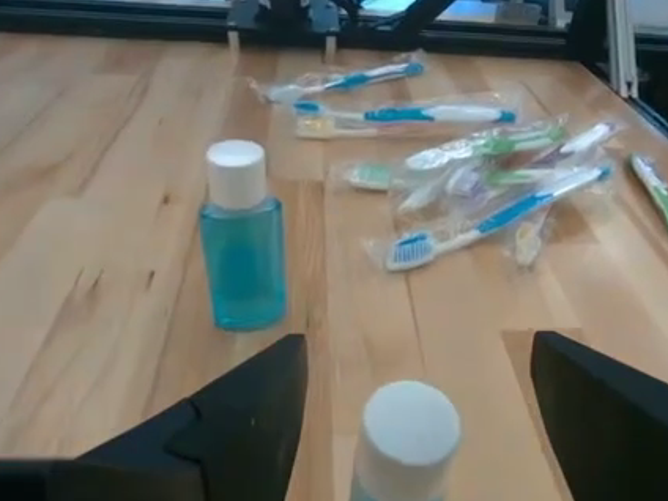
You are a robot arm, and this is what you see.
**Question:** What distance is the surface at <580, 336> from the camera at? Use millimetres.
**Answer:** 252

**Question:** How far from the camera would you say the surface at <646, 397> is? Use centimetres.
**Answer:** 6.9

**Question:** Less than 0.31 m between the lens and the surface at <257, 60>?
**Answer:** no

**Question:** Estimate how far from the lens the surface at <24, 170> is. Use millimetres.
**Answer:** 362

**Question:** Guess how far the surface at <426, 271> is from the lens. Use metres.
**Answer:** 0.290

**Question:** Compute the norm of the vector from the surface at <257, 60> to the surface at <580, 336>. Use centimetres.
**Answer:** 44.1

